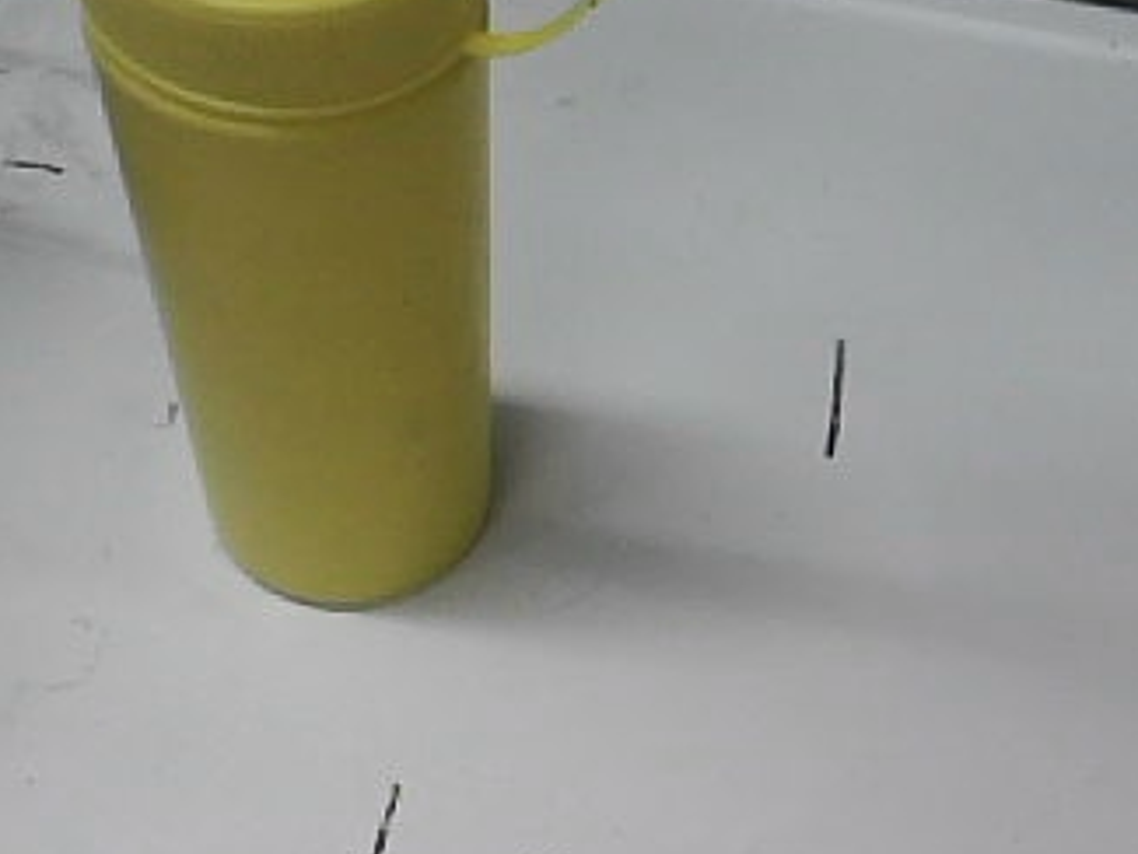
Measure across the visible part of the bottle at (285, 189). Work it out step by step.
Real span ≈ 5.7 cm
Endpoints: (132, 201), (484, 175)
Apparent span = √((484 − 132)² + (201 − 175)²) = 353 px
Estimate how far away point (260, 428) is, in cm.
32.8
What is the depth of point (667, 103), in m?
0.480
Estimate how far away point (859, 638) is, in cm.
39.6
